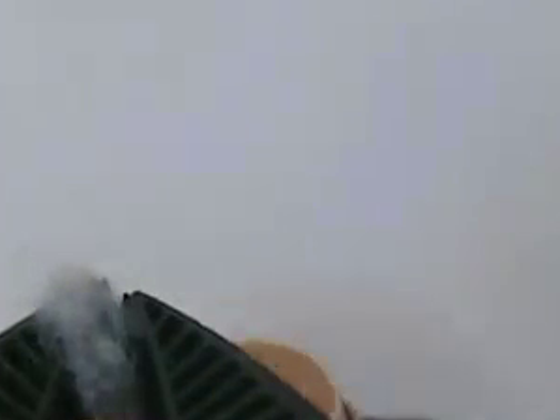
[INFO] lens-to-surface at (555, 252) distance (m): 0.47
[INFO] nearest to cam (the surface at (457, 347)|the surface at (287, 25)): surface at (287, 25)
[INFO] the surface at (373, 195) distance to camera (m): 0.47
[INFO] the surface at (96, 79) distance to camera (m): 0.45
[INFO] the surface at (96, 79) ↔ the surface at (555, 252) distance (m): 0.26
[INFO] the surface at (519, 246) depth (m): 0.47
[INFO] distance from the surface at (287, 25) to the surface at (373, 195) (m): 0.11
